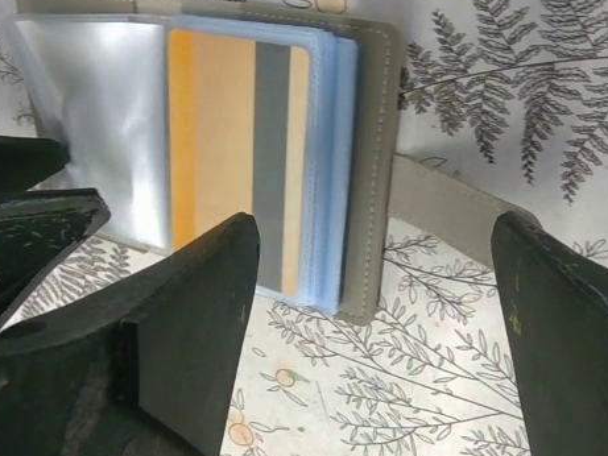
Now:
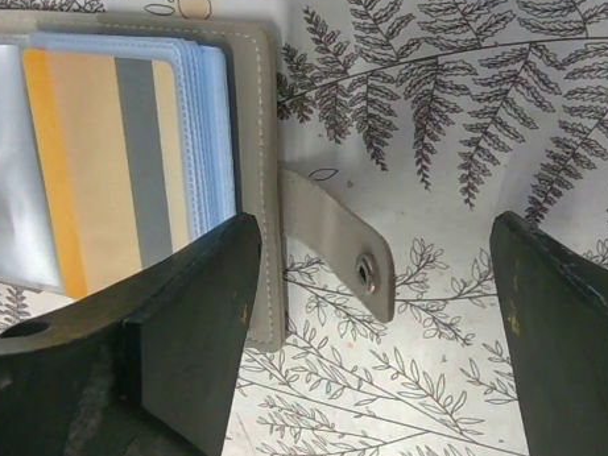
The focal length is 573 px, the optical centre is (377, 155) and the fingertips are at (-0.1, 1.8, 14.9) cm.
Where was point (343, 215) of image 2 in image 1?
[448, 201]
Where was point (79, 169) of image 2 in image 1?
[205, 140]
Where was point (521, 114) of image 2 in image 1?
out of view
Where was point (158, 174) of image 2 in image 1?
[281, 150]
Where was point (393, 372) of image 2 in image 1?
[475, 353]
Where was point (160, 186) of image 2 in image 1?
[280, 161]
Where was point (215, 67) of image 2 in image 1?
[347, 57]
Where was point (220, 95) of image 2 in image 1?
[349, 82]
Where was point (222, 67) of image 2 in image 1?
[353, 58]
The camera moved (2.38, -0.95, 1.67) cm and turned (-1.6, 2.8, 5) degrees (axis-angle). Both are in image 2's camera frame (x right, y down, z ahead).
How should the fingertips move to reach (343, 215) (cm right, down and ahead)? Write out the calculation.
In image 1: (448, 201)
Lens distortion: small
With the camera's turn undone = (448, 201) rotated by (1.6, -2.8, -5) degrees = (423, 180)
Parallax in x = 423 - 343 = 80 px
Pixels from centre = 423 - 377 = 46 px
Depth = (focal length * move right - pixels from centre * move ahead) / parallax = (573 * 2.38 - 46 * 1.67) / 80 = (1363.74 - 76.82) / 80 = 1286.92 / 80 = 16.1 cm
Right of the camera = (x - centre x) * depth / focal length = (343 - 377) * 16.1 / 573 = -1.0 cm
Down from the camera = (y - centre y) * depth / focal length = (215 - 155) * 16.1 / 573 = 1.7 cm
Offset = (right, down, depth) - fingertips = (-1.0, 1.7, 16.1) - (-0.1, 1.8, 14.9) = (-0.9, -0.1, 1.2) cm
Is that point where the fingertips would close? maybe
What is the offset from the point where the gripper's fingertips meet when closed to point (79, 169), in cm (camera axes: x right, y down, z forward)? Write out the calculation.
In image 1: (205, 140)
Lens distortion: small
With the camera's turn undone = (205, 140) rotated by (1.6, -2.8, -5) degrees = (173, 140)
Parallax in x = 173 - 79 = 94 px
Pixels from centre = 173 - 377 = -204 px
Depth = (focal length * move right - pixels from centre * move ahead) / parallax = (573 * 2.38 - (-204) * 1.67) / 94 = (1363.74 - (-340.68)) / 94 = 1704.42 / 94 = 18.1 cm
Right of the camera = (x - centre x) * depth / focal length = (79 - 377) * 18.1 / 573 = -9.4 cm
Down from the camera = (y - centre y) * depth / focal length = (169 - 155) * 18.1 / 573 = 0.4 cm
Offset = (right, down, depth) - fingertips = (-9.4, 0.4, 18.1) - (-0.1, 1.8, 14.9) = (-9.3, -1.4, 3.2) cm
Is that point where the fingertips would close? no
